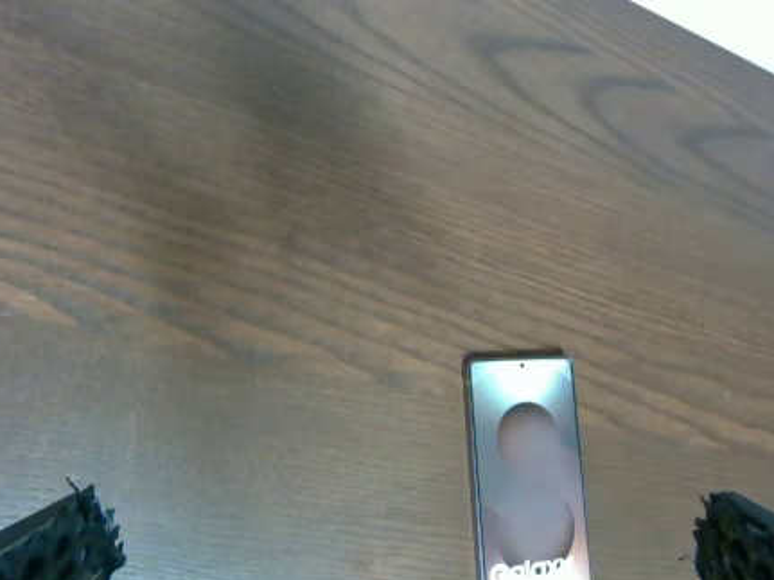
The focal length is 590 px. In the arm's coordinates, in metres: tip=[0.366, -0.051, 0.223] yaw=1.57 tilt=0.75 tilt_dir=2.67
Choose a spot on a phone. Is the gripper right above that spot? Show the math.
Phone: pixel (534, 566)
Spot straight below the gripper: (217, 469)
Error right in the picture ≈ 0.187 m
Error up in the picture ≈ -0.059 m
Picture right, in the arm's axes = (cos(yaw), sin(yaw)) = (cos(1.57), sin(1.57)) = (0.001, 1.000)
Picture up, in the arm's axes = (-sin(yaw), cos(yaw)) = (-1.000, 0.001)
Move = error right · picture right + error up · picture up = 0.187 · (0.001, 1.000) + (-0.059) · (-1.000, 0.001) = (0.059, 0.187) m
New position = tip + move = (0.366, -0.051) + (0.059, 0.187) = (0.425, 0.136) m
Distance to move = √(0.059² + 0.187²) = 0.196 m
Lined up (within 0.02 m)? 0.196 ≥ 0.02, so no
